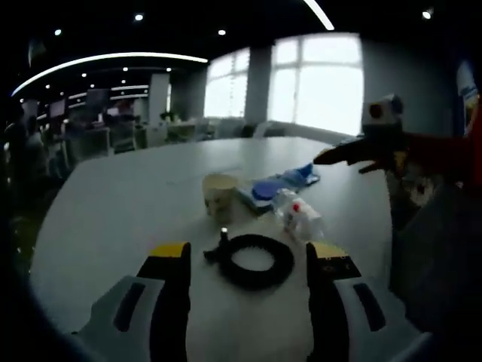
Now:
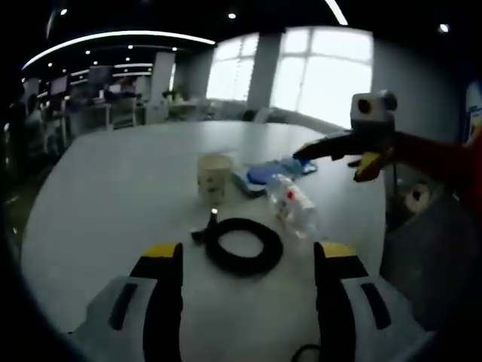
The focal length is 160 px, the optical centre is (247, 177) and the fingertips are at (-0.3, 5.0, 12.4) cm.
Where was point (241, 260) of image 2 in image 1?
[253, 274]
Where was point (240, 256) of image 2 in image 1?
[252, 270]
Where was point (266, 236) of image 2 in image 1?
[276, 249]
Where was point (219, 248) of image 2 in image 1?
[232, 265]
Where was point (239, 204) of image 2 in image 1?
[248, 221]
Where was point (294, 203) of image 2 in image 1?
[301, 214]
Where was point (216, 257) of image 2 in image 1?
[229, 274]
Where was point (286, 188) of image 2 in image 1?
[291, 201]
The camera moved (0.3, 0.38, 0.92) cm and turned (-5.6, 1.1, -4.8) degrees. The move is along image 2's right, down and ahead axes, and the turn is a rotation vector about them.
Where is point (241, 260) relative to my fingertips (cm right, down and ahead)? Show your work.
Match in image 1: (253, 274)
Lens distortion: too large to triangulate
Depth ≈ 18.2 cm
Right of the camera ≈ -0.8 cm
Down from the camera ≈ 10.5 cm
From the fingertips = (right, down, depth) - fingertips = (-0.8, 10.5, 18.2) - (-0.3, 5.0, 12.4) = (-0.5, 5.5, 5.8) cm
If I closed now, would that point be between the fingertips? no
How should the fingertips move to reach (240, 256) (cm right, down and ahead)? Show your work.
Match in image 1: (252, 270)
Lens distortion: too large to triangulate
Depth ≈ 18.7 cm
Right of the camera ≈ -0.9 cm
Down from the camera ≈ 10.2 cm
From the fingertips = (right, down, depth) - fingertips = (-0.9, 10.2, 18.7) - (-0.3, 5.0, 12.4) = (-0.6, 5.2, 6.3) cm
If I closed now, would that point be between the fingertips? no
